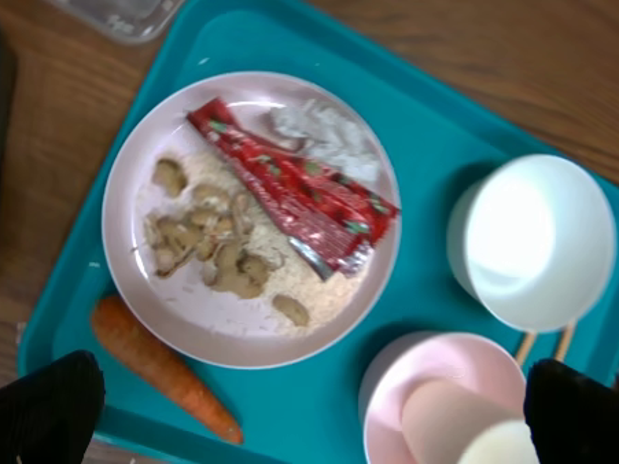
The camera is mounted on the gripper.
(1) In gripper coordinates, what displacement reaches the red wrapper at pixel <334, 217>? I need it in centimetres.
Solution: right: 1.0 cm, down: 4.2 cm and forward: 16.3 cm
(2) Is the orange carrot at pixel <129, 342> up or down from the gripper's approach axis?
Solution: down
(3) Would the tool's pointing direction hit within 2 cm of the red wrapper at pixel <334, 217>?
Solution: no
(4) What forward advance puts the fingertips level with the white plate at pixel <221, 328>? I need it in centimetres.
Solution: 15.9 cm
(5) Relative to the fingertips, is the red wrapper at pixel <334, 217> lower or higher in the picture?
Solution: higher
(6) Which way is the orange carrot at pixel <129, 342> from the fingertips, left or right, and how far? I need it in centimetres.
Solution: left: 10.7 cm
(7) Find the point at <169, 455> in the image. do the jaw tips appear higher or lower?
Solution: higher
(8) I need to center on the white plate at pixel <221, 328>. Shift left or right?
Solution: left
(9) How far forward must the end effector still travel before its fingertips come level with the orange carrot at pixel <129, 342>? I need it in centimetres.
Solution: 12.7 cm
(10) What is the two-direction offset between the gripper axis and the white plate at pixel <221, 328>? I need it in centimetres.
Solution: left: 6.2 cm and down: 12.1 cm
